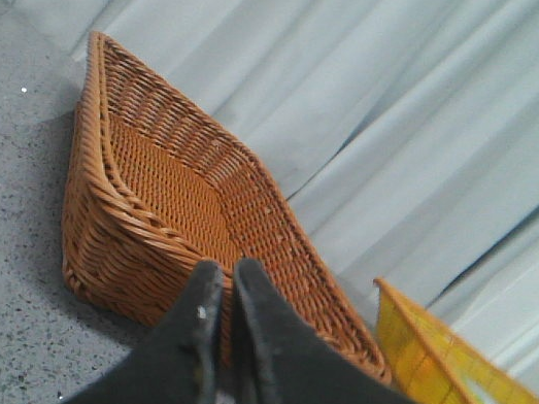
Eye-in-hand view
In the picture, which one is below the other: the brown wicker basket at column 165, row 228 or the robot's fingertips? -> the robot's fingertips
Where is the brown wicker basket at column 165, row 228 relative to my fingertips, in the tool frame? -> 26 mm left, then 30 mm down, then 109 mm forward
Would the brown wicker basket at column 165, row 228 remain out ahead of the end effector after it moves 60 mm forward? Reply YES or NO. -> YES
